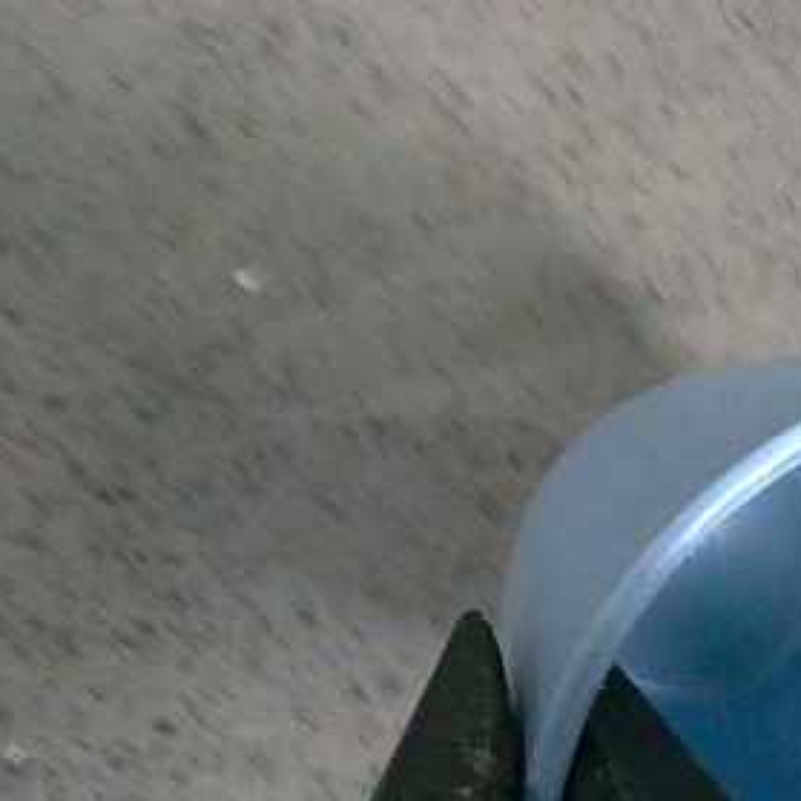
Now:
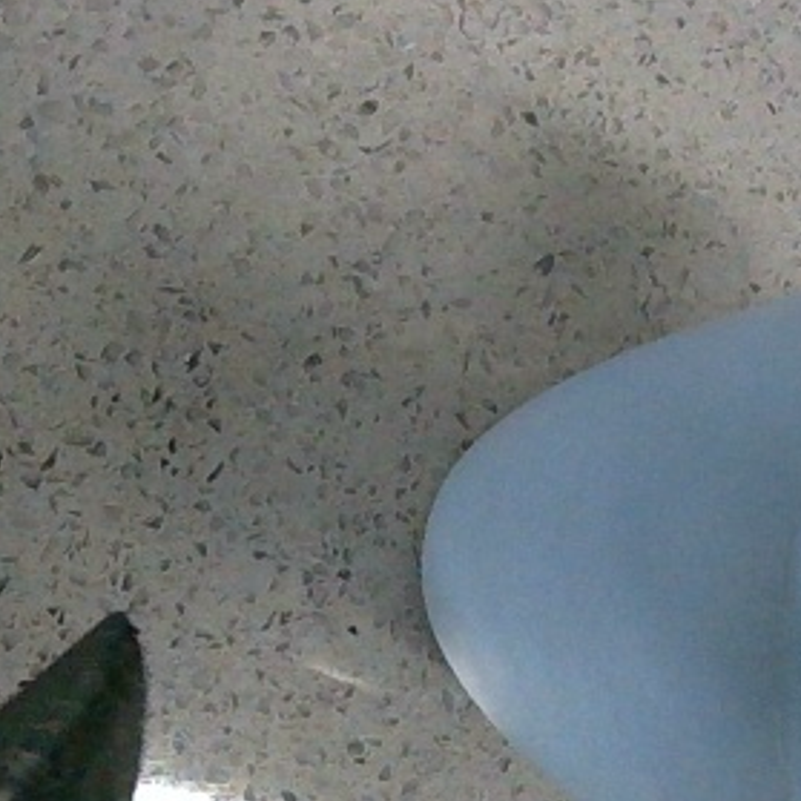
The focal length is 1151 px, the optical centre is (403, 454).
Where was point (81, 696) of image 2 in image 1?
on the gripper
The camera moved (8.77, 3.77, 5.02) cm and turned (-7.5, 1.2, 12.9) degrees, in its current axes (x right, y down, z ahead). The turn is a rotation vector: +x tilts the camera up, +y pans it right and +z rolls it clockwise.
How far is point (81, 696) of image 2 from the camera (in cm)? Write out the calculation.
Same point in image 1: it moves with the camera, so can't triangulate
Depth by eye ≈ 8.8 cm
